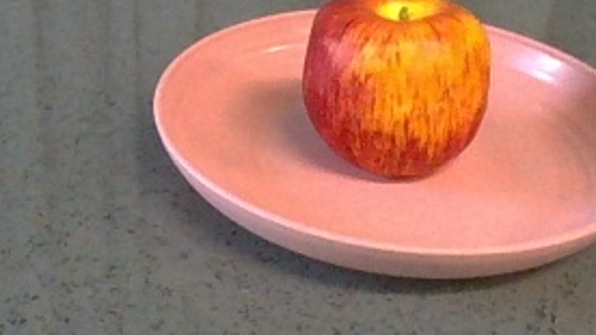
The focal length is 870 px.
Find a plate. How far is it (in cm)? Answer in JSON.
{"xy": [249, 167], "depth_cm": 34.3}
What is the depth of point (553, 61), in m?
0.378
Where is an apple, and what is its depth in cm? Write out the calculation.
Location: (398, 83)
Edge pixels: (303, 84), (489, 84)
Size in the image = 489 - 303 = 186 px
True size ≈ 6.8 cm
Depth = focal length * true size / size in the image = 870 * 6.8 / 186 = 31.8 cm
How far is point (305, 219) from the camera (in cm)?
31.4
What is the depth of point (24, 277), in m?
0.291
